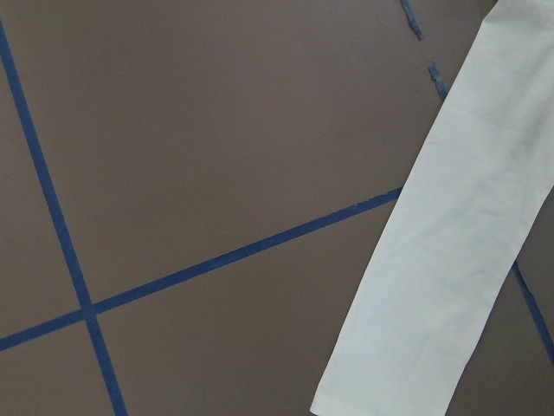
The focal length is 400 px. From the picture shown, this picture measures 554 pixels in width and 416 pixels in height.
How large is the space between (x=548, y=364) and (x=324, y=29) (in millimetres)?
400

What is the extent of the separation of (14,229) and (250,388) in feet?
0.830

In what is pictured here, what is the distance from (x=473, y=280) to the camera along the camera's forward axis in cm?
39.2

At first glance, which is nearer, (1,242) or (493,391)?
(1,242)

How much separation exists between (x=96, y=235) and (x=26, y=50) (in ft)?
0.619

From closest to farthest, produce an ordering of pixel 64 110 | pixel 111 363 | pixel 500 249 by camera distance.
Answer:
pixel 111 363
pixel 64 110
pixel 500 249

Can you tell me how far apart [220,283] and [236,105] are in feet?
0.563

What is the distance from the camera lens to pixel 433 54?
42.7 centimetres

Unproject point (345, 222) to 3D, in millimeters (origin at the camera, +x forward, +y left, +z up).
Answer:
(389, -66, -12)

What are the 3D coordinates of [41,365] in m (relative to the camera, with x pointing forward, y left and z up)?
(0.343, 0.202, -0.132)

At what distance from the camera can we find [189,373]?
355 millimetres

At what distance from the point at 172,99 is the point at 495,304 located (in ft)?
1.217

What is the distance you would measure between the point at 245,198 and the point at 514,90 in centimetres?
31.2

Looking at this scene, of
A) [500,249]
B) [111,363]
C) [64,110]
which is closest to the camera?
[111,363]

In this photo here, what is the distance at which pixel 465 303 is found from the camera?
38.8 cm

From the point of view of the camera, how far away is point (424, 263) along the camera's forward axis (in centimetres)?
39.0

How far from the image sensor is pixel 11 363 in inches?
13.40

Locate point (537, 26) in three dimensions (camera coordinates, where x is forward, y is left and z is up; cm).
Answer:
(44.6, -29.0, 20.5)

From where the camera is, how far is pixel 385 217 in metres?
0.394

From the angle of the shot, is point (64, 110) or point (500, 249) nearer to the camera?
point (64, 110)

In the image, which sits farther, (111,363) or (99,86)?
(99,86)

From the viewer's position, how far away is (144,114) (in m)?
0.382

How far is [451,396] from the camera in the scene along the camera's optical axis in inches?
14.76
